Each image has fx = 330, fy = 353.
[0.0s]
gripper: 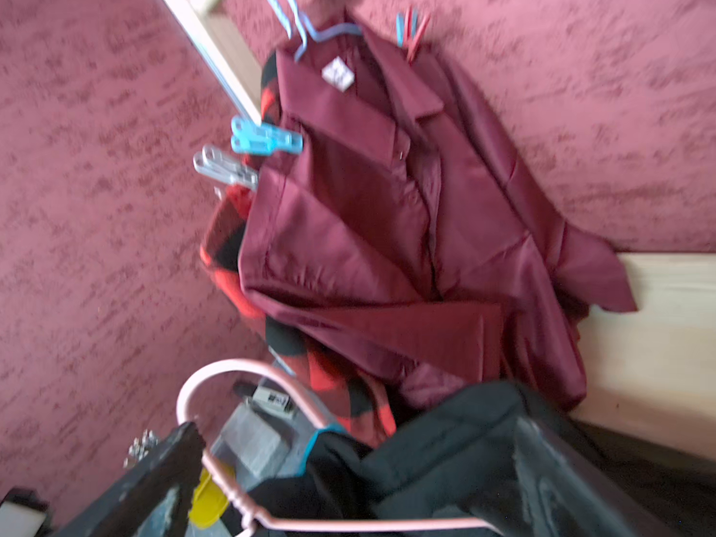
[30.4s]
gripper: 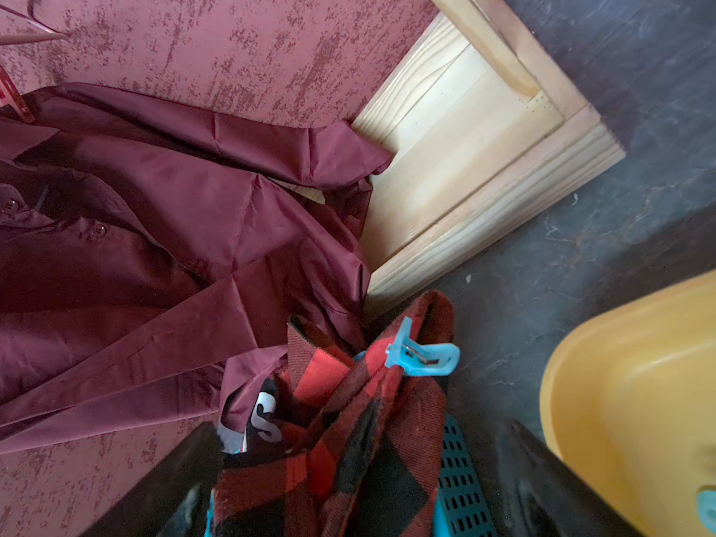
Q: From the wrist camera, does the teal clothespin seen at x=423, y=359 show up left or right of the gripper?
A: Relative to the gripper, the teal clothespin seen at x=423, y=359 is on the right.
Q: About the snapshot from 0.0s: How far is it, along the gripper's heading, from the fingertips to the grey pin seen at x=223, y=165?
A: The approach-axis offset between the TCP and the grey pin seen at x=223, y=165 is 197 mm.
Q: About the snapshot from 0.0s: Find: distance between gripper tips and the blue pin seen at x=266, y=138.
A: Measured at the fingertips, my distance to the blue pin seen at x=266, y=138 is 228 mm.
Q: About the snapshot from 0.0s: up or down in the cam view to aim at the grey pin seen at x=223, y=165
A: For the jaws to point directly at the grey pin seen at x=223, y=165, the camera frame direction is up.
